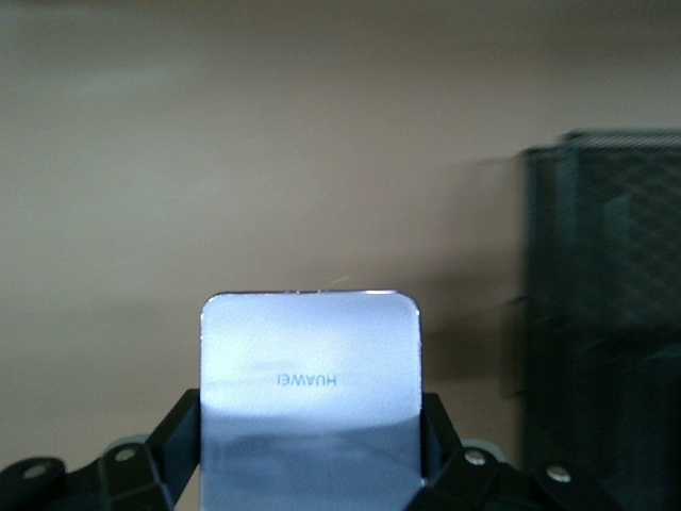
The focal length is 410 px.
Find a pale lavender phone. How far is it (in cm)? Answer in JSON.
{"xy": [311, 375], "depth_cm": 14.3}
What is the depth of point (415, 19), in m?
0.355
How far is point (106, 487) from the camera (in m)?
0.098
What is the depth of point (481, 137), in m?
0.364
